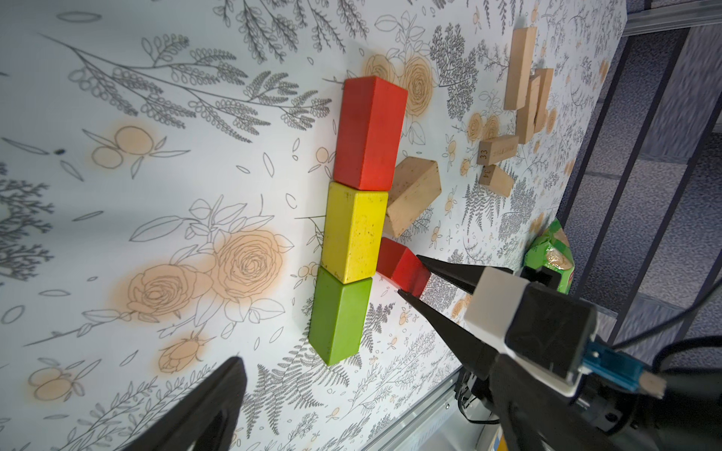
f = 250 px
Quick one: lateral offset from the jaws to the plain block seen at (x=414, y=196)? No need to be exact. 0.04 m right, roughly.
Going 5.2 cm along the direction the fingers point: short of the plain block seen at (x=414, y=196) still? yes
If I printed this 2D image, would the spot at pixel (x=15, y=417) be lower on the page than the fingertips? Yes.
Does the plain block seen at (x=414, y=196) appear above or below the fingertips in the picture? The plain block seen at (x=414, y=196) appears above the fingertips in the picture.
